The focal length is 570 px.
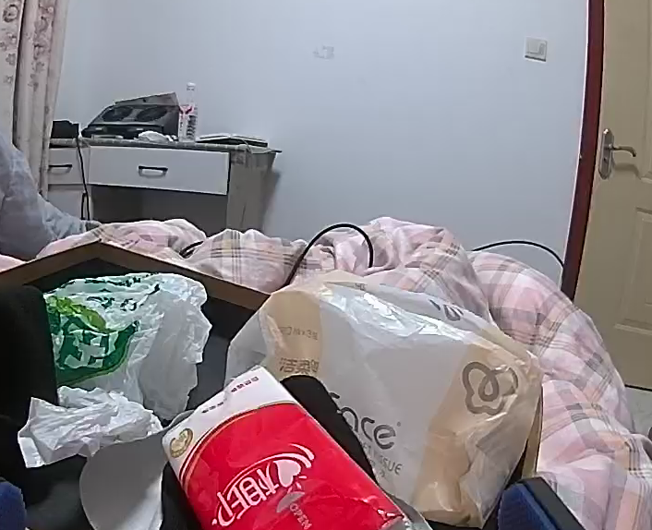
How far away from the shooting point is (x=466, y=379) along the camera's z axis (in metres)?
0.23

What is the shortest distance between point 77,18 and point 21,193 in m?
1.93

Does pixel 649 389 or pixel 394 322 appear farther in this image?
pixel 649 389

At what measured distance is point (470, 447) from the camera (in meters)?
0.22

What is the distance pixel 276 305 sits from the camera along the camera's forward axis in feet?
0.89

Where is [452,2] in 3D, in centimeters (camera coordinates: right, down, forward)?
(52.8, -106.1, 209.4)

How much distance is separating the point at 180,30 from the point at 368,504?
8.325 feet

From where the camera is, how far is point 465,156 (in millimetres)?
2188

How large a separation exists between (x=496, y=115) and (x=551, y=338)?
68.18 inches

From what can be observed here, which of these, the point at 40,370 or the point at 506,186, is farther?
the point at 506,186

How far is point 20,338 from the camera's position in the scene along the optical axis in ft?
0.63

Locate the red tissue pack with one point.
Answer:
(289,515)

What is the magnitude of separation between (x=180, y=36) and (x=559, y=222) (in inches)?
69.87

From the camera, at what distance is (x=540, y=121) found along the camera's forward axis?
209.9 centimetres

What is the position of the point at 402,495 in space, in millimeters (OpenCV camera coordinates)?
(33, 94, 221)

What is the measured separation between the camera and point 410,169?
2242 millimetres

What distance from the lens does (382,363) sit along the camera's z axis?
0.785ft

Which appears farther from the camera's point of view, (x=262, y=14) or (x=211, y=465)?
(x=262, y=14)
